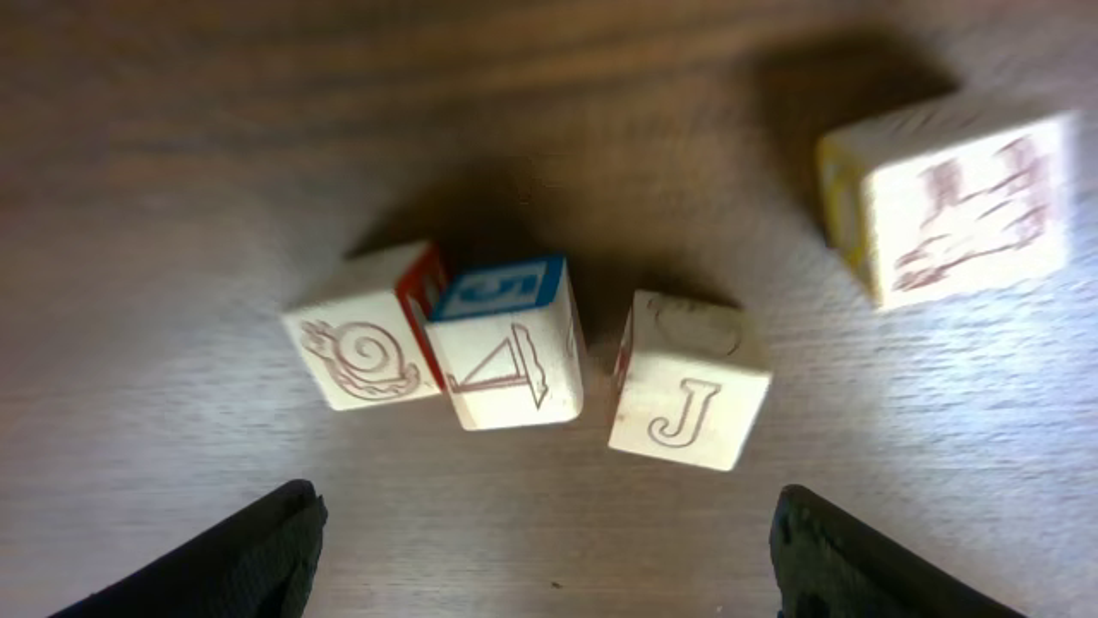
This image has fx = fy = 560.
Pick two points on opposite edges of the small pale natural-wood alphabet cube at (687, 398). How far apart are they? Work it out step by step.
Physical size ≈ 3.8 cm
Edge pixels: (675, 461), (707, 305)
Size in the image = √((707 - 675)² + (461 - 305)²) = 159 px
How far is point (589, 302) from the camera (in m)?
0.149
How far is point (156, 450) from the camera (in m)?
0.202
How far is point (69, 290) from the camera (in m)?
0.172
